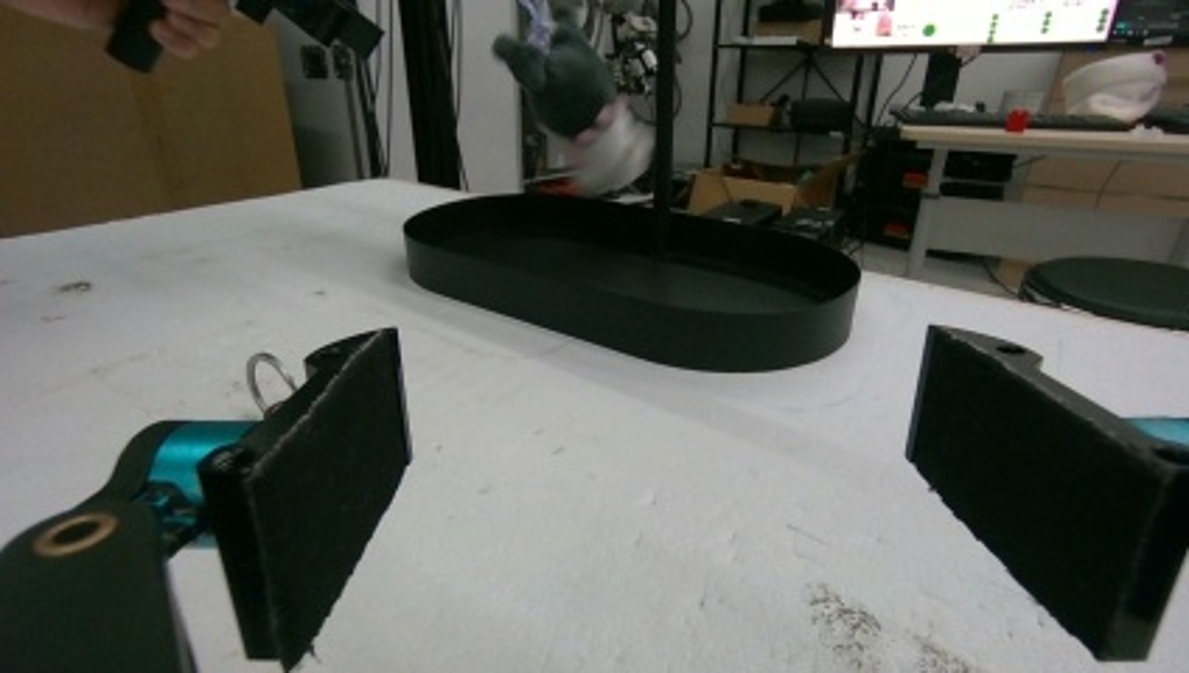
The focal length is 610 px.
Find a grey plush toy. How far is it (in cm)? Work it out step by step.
Pixel: (556, 63)
Edges: (537, 115), (606, 72)
Apparent span = sqrt((606 - 537)**2 + (115 - 72)**2) = 81 px
Actual span ~ 5.8 cm
Depth = focal length * actual span / apparent span = 610 * 5.8 / 81 = 43.7 cm
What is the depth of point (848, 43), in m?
1.527
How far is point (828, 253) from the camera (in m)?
0.356
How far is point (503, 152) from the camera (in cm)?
241.8
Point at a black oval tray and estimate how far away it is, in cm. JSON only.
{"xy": [517, 248], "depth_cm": 44.9}
